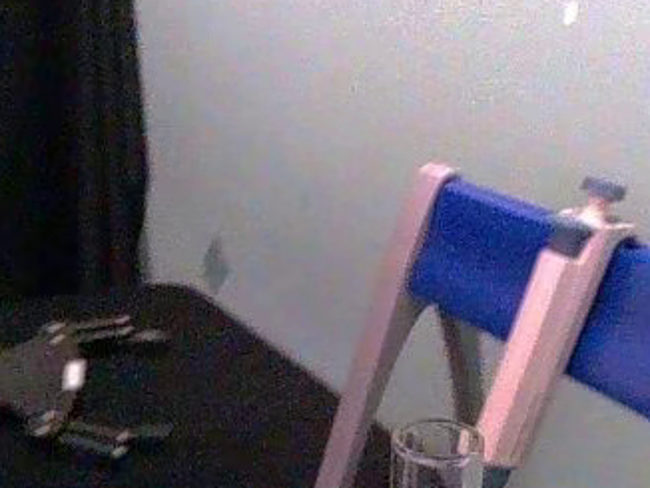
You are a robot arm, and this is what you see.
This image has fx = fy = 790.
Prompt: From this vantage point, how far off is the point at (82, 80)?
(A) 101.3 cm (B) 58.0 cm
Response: A

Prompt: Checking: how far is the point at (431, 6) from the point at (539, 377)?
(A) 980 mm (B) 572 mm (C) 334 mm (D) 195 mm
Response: C

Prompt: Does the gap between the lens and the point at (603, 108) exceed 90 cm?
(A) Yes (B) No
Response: B

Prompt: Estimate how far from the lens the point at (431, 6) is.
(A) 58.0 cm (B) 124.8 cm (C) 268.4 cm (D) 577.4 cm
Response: A

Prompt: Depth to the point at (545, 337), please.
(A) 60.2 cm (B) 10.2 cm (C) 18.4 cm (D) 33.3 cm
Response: D

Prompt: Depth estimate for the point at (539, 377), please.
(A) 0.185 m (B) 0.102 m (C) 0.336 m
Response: C

